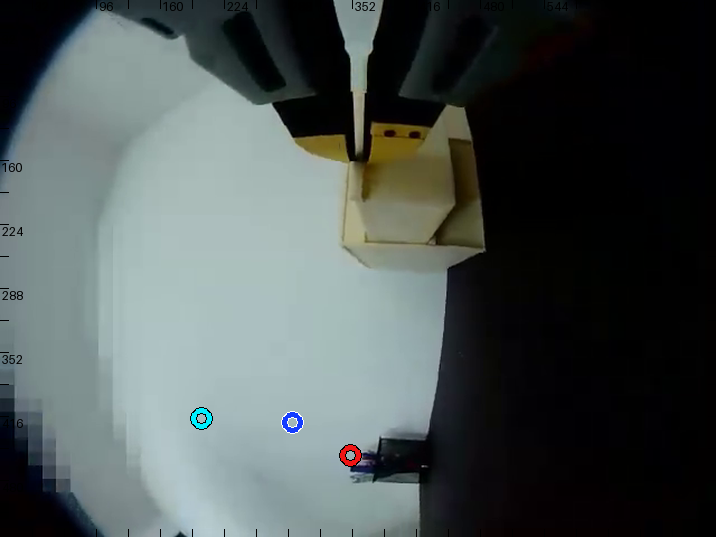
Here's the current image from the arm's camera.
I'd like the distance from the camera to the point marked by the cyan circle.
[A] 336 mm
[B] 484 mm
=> [B]
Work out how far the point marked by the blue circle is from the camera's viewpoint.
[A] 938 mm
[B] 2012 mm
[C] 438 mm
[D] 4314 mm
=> [C]
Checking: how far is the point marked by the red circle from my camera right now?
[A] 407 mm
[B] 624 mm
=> [A]
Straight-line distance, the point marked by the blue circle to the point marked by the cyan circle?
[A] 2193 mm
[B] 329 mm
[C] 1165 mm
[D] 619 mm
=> [B]
